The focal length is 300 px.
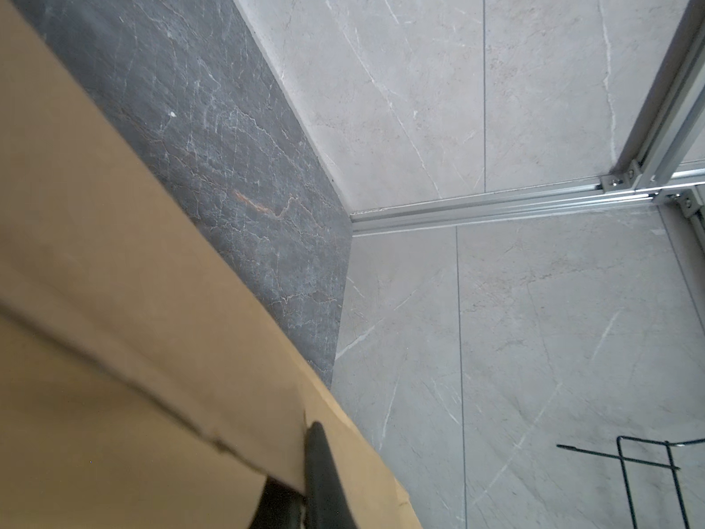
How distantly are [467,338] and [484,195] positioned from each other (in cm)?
22.6

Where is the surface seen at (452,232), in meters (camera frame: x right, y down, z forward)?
(0.172, -0.053, 0.572)

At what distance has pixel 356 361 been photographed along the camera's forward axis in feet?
1.719

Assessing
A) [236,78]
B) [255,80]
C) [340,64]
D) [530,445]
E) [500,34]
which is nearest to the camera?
[236,78]

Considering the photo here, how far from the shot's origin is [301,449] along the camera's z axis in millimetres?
76

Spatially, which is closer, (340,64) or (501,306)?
(340,64)

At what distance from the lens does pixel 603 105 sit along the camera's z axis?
409mm

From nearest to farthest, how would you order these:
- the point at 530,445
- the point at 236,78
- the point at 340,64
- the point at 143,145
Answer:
1. the point at 143,145
2. the point at 236,78
3. the point at 340,64
4. the point at 530,445

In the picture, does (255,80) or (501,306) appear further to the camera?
(501,306)

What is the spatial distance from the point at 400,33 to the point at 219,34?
0.197 metres

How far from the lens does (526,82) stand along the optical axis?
0.389m

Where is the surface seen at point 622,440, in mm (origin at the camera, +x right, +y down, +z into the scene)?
(296, 184, 390)

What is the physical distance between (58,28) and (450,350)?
526 mm

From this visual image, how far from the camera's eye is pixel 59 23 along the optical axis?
5.73 inches

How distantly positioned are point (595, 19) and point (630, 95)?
0.353 feet

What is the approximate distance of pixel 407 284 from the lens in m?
0.556

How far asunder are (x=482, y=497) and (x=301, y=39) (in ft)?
1.864

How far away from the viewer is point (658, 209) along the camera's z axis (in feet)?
1.596

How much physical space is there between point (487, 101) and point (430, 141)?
0.082 meters

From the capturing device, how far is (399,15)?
33.2cm

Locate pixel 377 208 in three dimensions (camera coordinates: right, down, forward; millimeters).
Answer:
(42, -102, 603)

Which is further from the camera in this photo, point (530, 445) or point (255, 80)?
point (530, 445)

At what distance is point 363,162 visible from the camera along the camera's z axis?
506 mm
